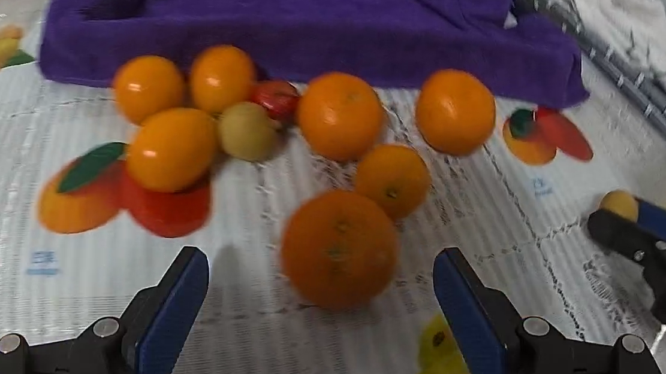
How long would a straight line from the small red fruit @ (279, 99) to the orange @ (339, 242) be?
0.078 meters

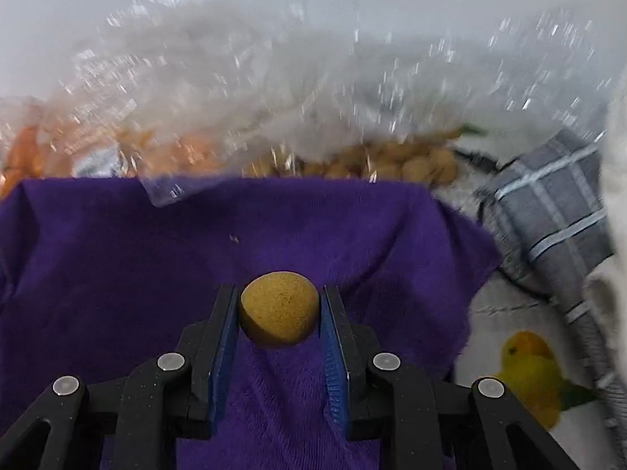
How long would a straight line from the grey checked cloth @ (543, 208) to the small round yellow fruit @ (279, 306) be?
0.168 meters

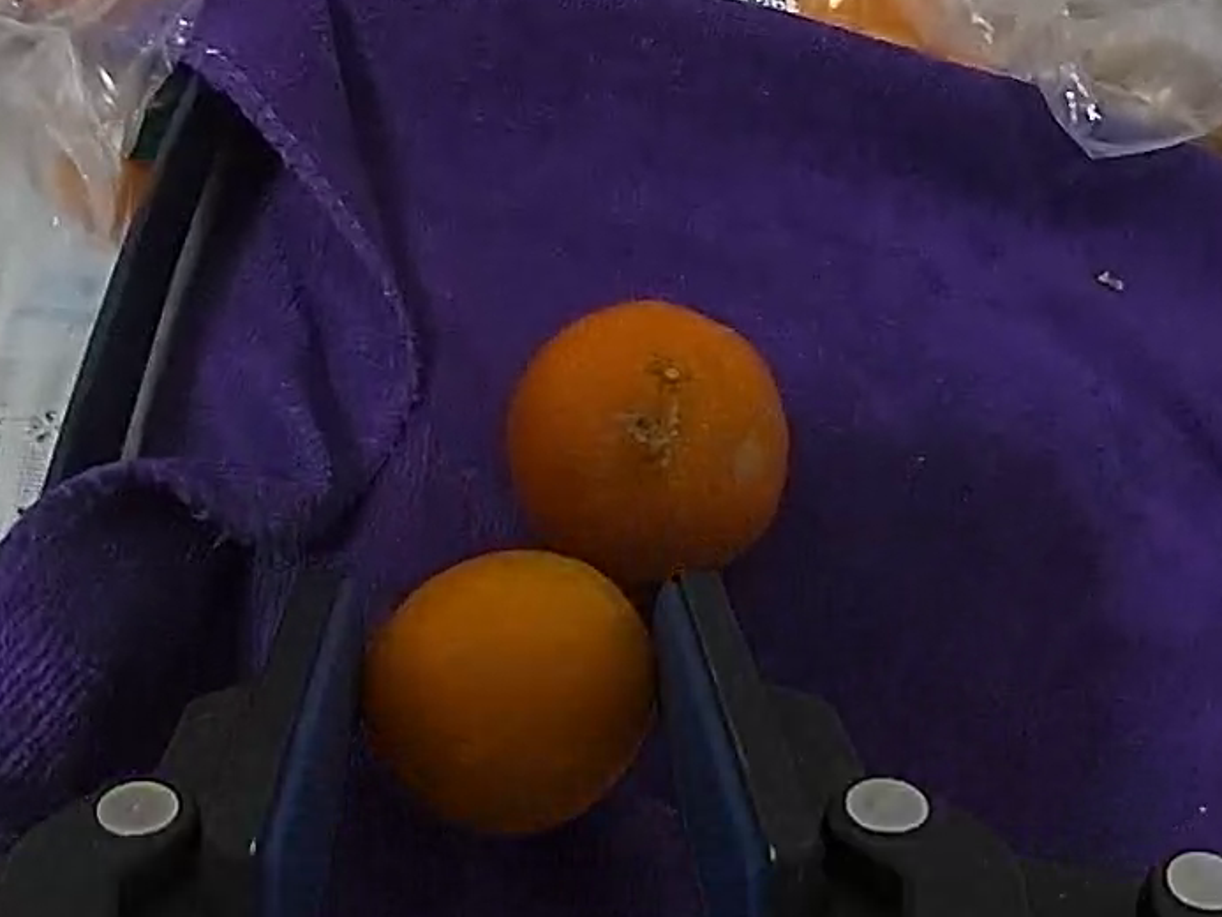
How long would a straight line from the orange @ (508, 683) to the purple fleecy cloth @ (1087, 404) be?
0.162 meters

